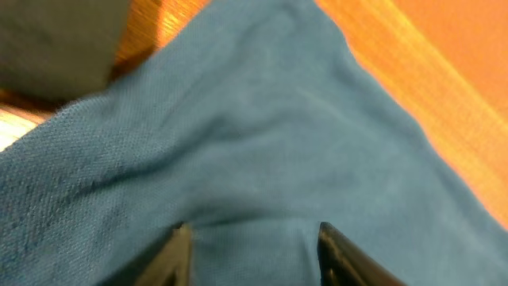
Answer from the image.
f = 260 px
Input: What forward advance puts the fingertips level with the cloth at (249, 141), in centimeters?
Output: Around 4.0 cm to go.
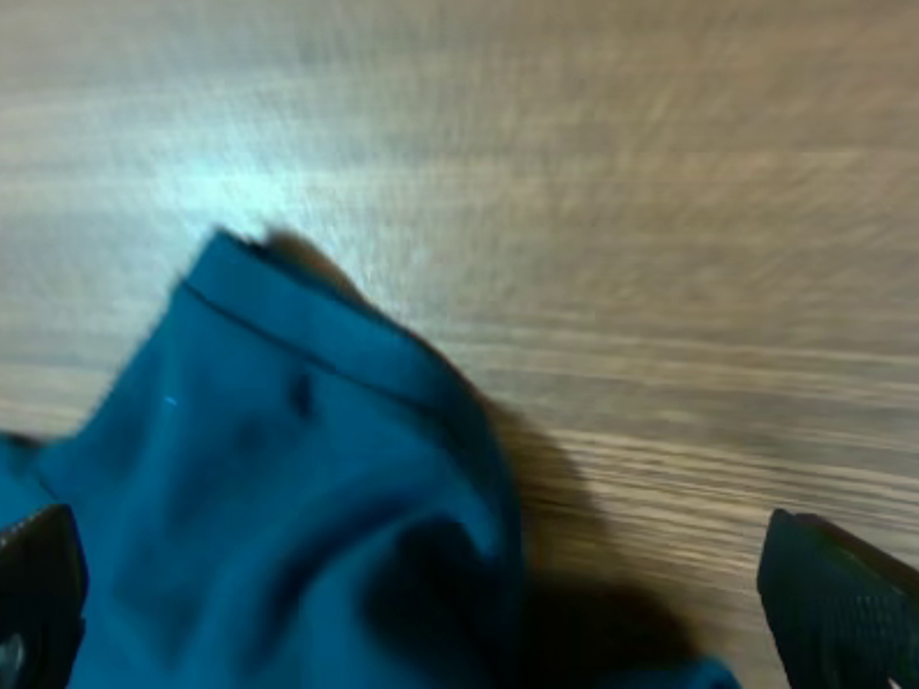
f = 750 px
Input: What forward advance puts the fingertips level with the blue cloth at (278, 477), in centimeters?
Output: Around 9.2 cm to go.
